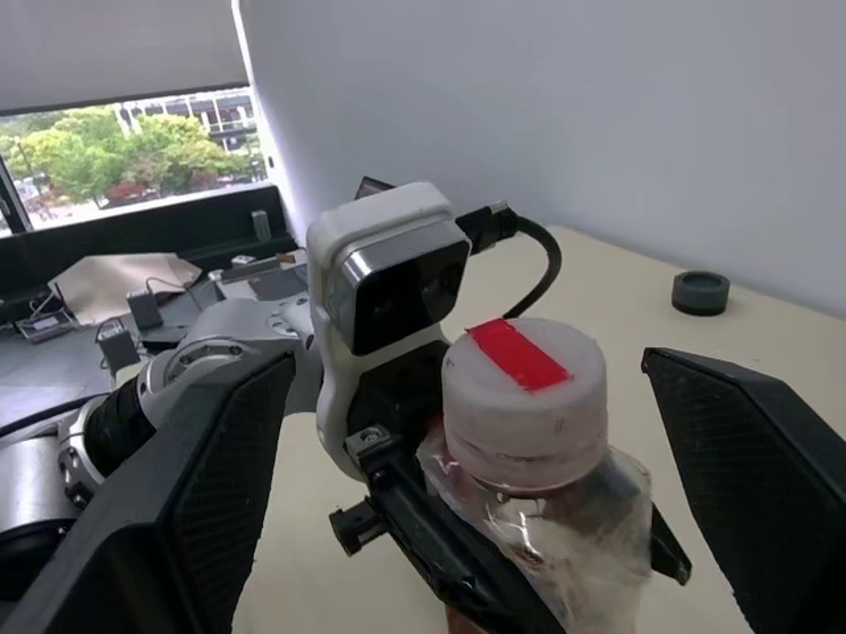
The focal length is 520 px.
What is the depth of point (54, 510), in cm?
28.1
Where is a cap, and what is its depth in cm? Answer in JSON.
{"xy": [525, 379], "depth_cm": 10.7}
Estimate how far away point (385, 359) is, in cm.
19.4
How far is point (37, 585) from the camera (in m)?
0.05
